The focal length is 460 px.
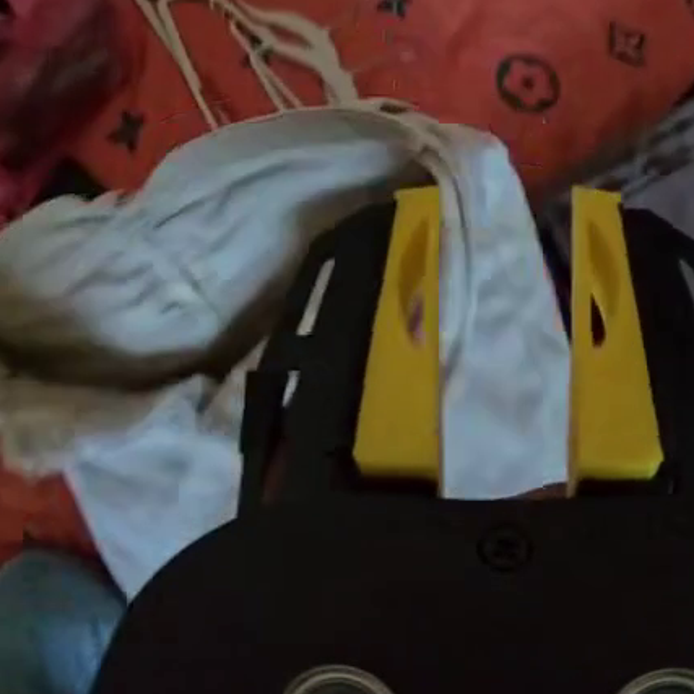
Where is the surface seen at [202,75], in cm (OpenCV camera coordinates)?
(-16.8, -26.0, 41.7)

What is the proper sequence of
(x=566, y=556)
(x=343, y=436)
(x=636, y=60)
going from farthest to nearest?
(x=636, y=60) → (x=343, y=436) → (x=566, y=556)

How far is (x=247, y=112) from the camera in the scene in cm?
41.3

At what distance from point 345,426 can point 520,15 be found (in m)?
0.52

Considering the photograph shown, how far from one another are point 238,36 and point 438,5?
225mm

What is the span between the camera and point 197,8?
1.364 feet

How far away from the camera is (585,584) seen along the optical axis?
0.05 metres

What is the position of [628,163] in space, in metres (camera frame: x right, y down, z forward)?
(0.222, -0.139, 0.293)

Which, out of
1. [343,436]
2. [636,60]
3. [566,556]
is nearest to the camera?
[566,556]

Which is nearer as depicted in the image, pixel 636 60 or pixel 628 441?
pixel 628 441

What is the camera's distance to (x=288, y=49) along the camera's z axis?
0.41 metres

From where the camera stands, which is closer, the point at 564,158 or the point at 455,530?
the point at 455,530

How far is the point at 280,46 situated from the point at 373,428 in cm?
46.5

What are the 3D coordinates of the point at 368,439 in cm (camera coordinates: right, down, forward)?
(0.3, 1.4, 7.3)

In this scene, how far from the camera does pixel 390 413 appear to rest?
0.07 metres

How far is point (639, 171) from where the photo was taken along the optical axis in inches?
11.33

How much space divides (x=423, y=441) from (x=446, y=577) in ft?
0.07

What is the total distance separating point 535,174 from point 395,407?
0.40 meters

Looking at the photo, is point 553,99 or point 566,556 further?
point 553,99

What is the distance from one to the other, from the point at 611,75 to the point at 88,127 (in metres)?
0.58

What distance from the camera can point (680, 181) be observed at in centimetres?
27.7

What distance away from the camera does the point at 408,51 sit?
397 millimetres

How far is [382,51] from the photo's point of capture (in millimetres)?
400
